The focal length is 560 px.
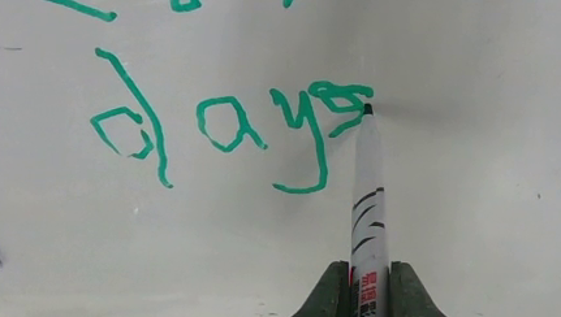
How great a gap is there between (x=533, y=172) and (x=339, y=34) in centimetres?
9.0

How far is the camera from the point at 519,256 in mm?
229

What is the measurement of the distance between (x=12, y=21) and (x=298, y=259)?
0.444 feet

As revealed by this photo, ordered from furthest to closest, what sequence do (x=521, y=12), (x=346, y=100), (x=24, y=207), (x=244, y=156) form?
(x=24, y=207) → (x=244, y=156) → (x=346, y=100) → (x=521, y=12)

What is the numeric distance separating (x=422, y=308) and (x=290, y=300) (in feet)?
0.554

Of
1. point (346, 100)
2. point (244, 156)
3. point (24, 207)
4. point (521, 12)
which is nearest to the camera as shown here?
point (521, 12)

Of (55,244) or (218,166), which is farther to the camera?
(55,244)

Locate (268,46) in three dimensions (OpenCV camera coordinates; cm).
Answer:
(-0.3, -3.4, 17.8)

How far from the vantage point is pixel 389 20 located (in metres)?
0.167

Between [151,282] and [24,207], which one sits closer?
[24,207]

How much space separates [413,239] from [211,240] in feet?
0.280

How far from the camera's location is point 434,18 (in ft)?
0.540

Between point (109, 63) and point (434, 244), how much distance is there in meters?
0.140

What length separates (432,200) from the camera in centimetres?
21.2

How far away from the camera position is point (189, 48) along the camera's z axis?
18.2 centimetres

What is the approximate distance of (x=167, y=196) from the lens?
0.229 metres

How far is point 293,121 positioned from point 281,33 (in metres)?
0.033

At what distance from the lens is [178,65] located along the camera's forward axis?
0.187 metres

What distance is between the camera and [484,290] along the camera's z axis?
247 mm

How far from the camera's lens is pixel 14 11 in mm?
182

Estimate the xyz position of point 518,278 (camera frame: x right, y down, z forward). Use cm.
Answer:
(10.8, 5.4, 23.8)

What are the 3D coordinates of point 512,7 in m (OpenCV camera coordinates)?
(0.067, -0.044, 0.159)

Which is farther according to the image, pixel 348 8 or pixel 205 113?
pixel 205 113
